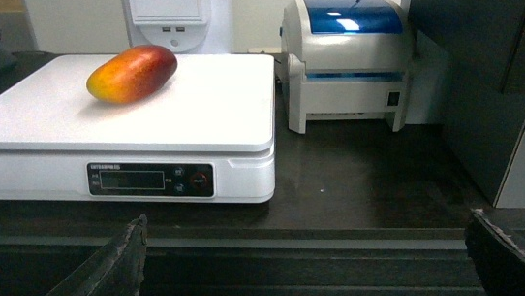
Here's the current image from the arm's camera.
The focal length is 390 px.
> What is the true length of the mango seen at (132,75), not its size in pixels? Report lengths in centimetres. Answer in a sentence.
In the real world, the longest dimension of the mango seen at (132,75) is about 11.2 centimetres.
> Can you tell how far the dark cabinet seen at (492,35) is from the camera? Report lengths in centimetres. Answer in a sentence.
The estimated depth of the dark cabinet seen at (492,35) from the camera is 32.1 centimetres.
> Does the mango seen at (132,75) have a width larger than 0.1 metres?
no
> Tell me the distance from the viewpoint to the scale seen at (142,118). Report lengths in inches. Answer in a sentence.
From the viewpoint of this photo, the scale seen at (142,118) is 17.1 inches away.
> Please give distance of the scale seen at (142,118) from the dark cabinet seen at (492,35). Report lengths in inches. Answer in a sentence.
The scale seen at (142,118) and the dark cabinet seen at (492,35) sit about 13.8 inches from each other.
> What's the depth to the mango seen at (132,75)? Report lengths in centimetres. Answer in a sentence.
The distance between the lens and the mango seen at (132,75) is 44.6 centimetres.
